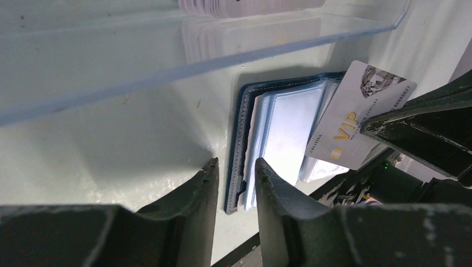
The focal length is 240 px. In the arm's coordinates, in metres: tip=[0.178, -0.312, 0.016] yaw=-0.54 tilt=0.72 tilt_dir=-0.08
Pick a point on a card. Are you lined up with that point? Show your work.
Card: at (374, 92)
Where the gripper would land, going straight down: (226, 157)
Gap right in the image ~ 0.116 m
Gap up in the image ~ 0.025 m
Image right, in the arm's axes = (cos(yaw), sin(yaw)) = (cos(-0.54), sin(-0.54)) = (0.858, -0.514)
Image up, in the arm's axes = (-sin(yaw), cos(yaw)) = (0.514, 0.858)
Move = gap right * image right + gap up * image up = 0.116 * (0.858, -0.514) + 0.025 * (0.514, 0.858) = (0.112, -0.038) m
Target = tip + move = (0.178, -0.312) + (0.112, -0.038) = (0.290, -0.350) m
Distance to move = sqrt(0.112**2 + (-0.038)**2) = 0.118 m
Lined up (within 0.02 m)? 0.118 >= 0.02, so no
